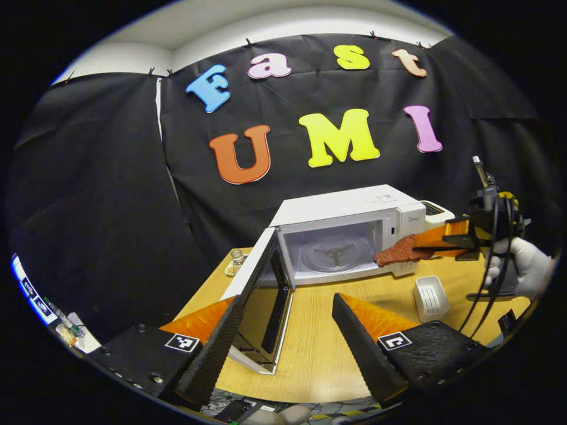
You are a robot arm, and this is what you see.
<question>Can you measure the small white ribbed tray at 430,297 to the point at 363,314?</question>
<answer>39.4 cm.</answer>
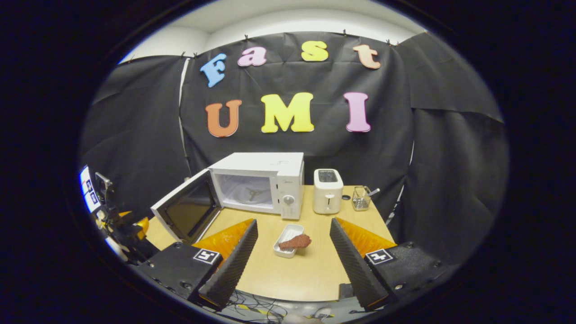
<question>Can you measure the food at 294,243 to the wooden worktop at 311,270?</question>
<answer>13.2 cm.</answer>
